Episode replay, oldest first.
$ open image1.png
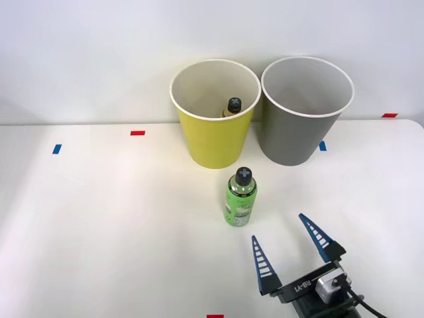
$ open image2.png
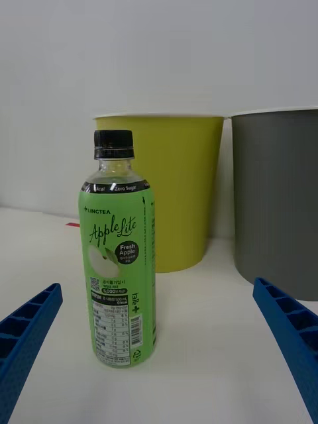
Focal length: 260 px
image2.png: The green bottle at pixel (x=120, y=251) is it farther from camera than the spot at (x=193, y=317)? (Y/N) N
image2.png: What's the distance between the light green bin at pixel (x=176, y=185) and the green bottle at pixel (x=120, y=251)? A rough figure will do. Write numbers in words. One hundred seventy-three millimetres
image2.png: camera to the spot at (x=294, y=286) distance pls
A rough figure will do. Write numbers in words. Three hundred twenty-nine millimetres
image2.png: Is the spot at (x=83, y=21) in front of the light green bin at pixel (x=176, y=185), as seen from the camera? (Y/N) N
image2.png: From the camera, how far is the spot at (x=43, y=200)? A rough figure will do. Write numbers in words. Six hundred eighty-five millimetres
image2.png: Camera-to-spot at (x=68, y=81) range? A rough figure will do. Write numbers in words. Five hundred forty millimetres
